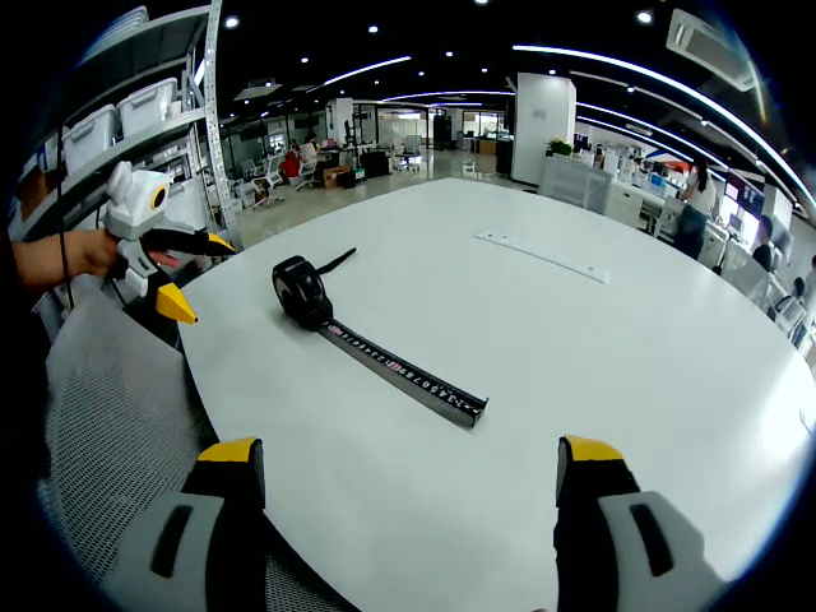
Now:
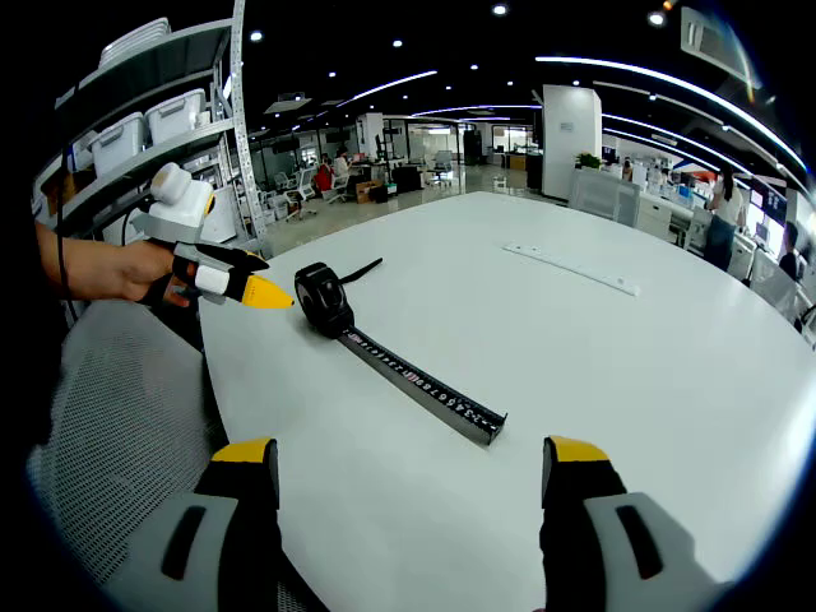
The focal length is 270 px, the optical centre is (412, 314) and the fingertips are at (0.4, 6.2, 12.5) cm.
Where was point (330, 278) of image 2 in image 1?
[309, 271]
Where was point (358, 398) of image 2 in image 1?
[341, 387]
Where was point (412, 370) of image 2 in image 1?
[394, 360]
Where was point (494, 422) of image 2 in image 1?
[476, 406]
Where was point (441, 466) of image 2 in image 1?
[429, 449]
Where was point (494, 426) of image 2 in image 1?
[476, 410]
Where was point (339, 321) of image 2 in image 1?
[319, 314]
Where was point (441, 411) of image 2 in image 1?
[425, 397]
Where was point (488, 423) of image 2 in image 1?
[471, 407]
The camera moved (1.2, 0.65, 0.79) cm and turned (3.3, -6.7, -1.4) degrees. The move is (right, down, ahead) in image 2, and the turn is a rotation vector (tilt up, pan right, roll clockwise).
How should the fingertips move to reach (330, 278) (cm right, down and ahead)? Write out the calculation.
Same point in image 1: (309, 271)
Lens distortion: too large to triangulate
Depth by eye ≈ 32.3 cm
Right of the camera ≈ -10.1 cm
Down from the camera ≈ -4.5 cm
Offset = (right, down, depth) − fingertips = (-10.1, -4.5, 32.3) − (0.4, 6.2, 12.5) = (-10.5, -10.7, 19.8) cm
Between the fingers? no
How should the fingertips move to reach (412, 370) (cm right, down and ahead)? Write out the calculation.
Same point in image 1: (394, 360)
Lens distortion: small
Corrected for the turn = (394, 360) rotated by (-3.3, 6.7, 1.4) degrees = (424, 376)
Shift in x = 424 − 412 = 12 px
Pixels from centre = 424 − 412 = 12 px
Depth = (focal length × move right − pixels from centre × move ahead) ÷ shift = (270 × 1.2 − 12 × 0.79) ÷ 12 = (324 − 9.48) ÷ 12 = 314.52 ÷ 12 = 26.2 cm
Right of the camera = (x − centre x) × depth ÷ focal length = (412 − 412) × 26.2 ÷ 270 = 0.0 cm
Down from the camera = (y − centre y) × depth ÷ focal length = (370 − 314) × 26.2 ÷ 270 = 5.4 cm
Offset = (right, down, depth) − fingertips = (0.0, 5.4, 26.2) − (0.4, 6.2, 12.5) = (-0.4, -0.8, 13.7) cm
Between the fingers? no
